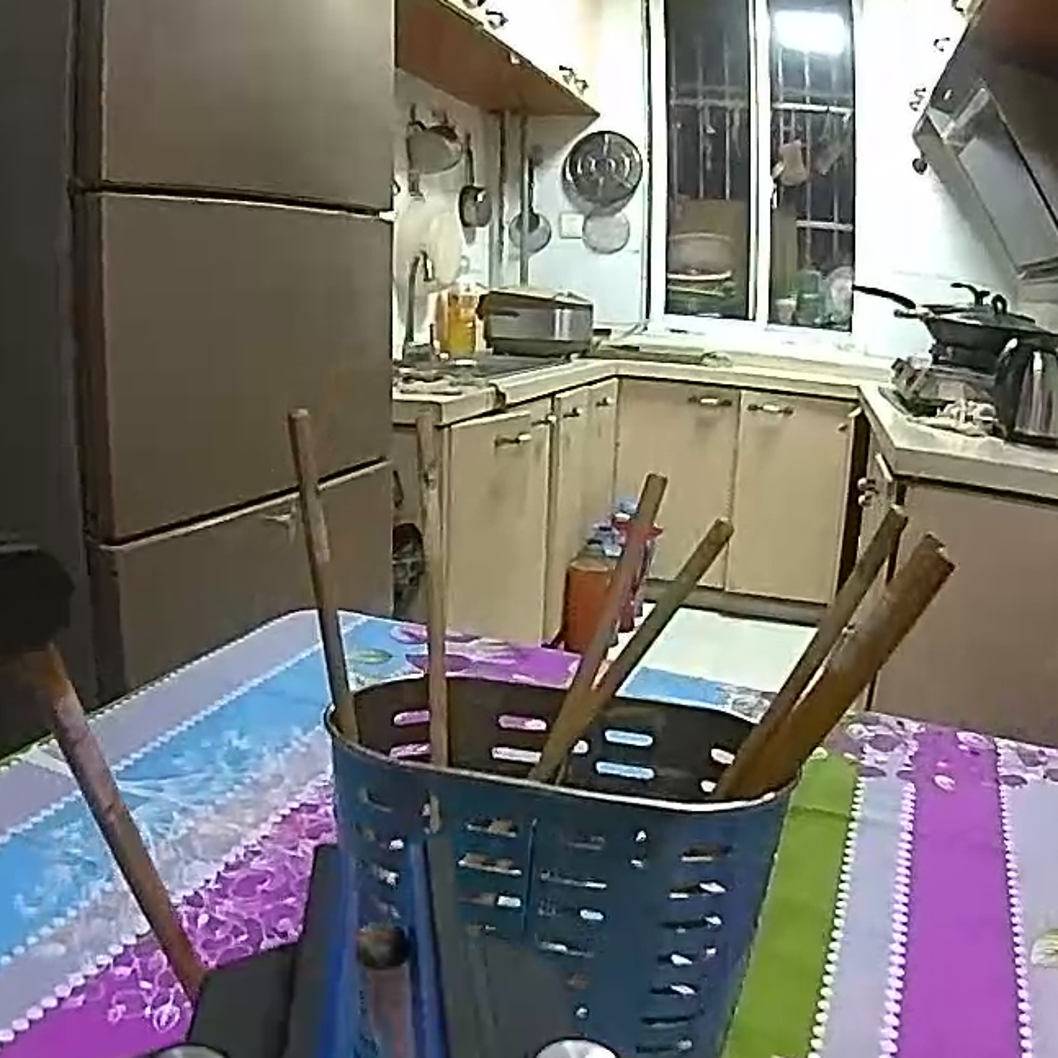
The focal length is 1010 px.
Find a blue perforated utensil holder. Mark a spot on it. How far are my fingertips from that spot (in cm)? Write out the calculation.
Where the fingertips would meet: at (392, 913), depth ≈ 12.9 cm
Blue perforated utensil holder: at (618, 872), depth ≈ 29.3 cm
Forward = object depth - fingertip depth = 29.3 - 12.9 = 16.4 cm
Right of the fingertips ≈ 7.0 cm
Down from the fingertips ≈ 3.5 cm
Distance = sqrt(forward^2 + right^2 + down^2) = sqrt(16.4^2 + 7.0^2 + 3.5^2) = 18.2 cm
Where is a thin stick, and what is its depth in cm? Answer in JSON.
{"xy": [600, 702], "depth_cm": 32.4}
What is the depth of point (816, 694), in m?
0.280
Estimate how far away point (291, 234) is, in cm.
111.4
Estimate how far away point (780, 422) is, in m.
2.866
